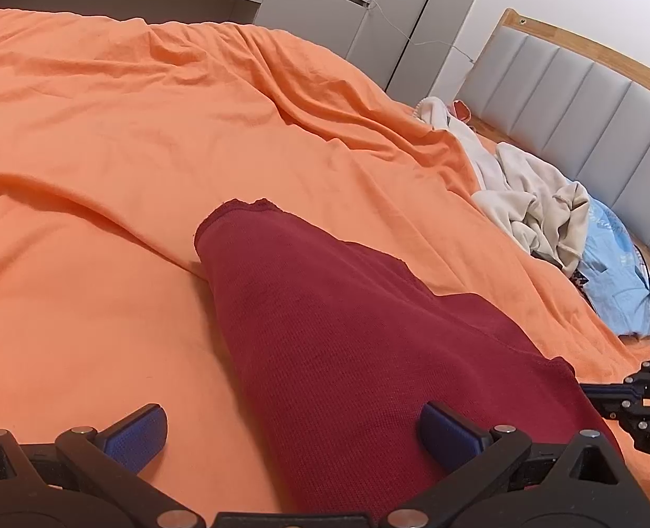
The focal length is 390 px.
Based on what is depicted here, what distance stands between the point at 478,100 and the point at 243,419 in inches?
61.05

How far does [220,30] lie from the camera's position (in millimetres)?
719

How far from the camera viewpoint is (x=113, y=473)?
6.6 centimetres

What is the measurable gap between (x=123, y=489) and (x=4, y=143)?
0.41 meters

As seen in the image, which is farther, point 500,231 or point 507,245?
point 500,231

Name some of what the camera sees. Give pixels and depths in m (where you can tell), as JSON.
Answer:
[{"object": "dark red garment", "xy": [356, 349], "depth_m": 0.167}, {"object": "grey padded headboard", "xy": [629, 107]}, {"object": "orange bedspread", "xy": [78, 160], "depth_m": 0.321}]

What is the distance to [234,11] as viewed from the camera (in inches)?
58.11

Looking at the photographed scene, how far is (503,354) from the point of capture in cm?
21.1

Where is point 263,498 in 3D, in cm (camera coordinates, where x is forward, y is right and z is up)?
(15.5, -2.7, -10.7)

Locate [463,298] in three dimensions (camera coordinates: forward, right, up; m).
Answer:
(0.323, 0.120, -0.027)

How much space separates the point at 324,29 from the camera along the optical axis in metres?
1.58

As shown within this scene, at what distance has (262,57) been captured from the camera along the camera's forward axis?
72.4cm

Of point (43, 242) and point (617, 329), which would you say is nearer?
point (43, 242)

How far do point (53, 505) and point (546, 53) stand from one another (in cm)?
162.2

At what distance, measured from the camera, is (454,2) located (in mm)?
1661

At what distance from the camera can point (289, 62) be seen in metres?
0.73

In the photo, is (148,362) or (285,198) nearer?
(148,362)

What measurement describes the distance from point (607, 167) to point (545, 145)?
0.805ft
